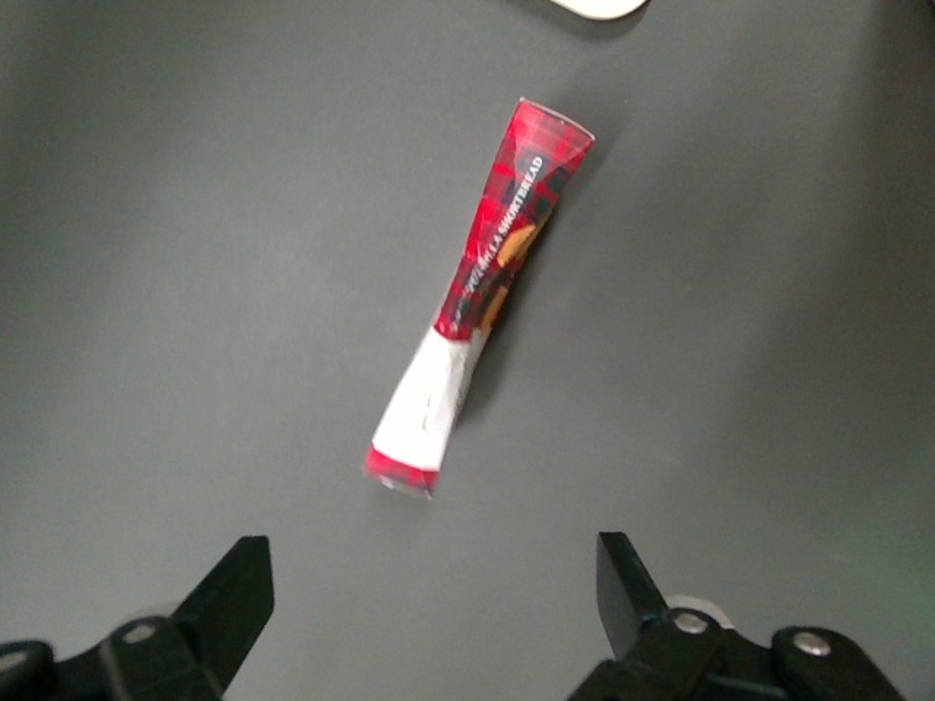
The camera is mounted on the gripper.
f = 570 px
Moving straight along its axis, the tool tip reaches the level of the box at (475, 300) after 15 cm.
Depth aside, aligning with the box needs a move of 2 cm right and 6 cm up.
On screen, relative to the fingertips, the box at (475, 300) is higher.
